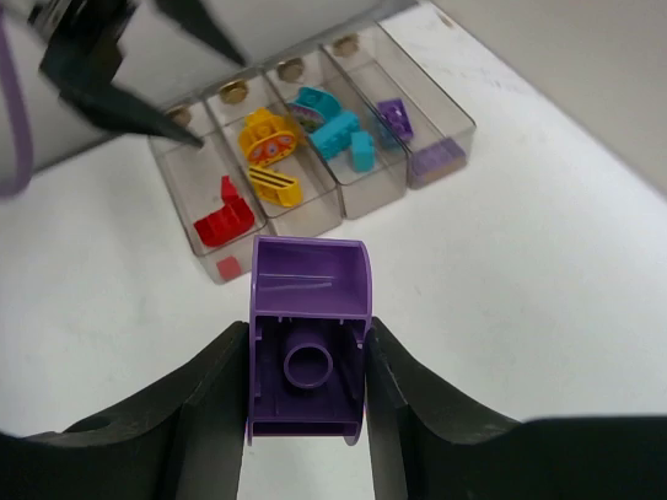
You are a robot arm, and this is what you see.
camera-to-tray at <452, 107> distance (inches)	22.3
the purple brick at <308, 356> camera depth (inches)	5.4
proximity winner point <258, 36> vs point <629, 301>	point <629, 301>
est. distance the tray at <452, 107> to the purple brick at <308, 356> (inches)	19.4
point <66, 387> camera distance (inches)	18.3
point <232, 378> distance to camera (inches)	4.3
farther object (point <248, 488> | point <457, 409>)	point <248, 488>
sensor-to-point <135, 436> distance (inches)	2.5
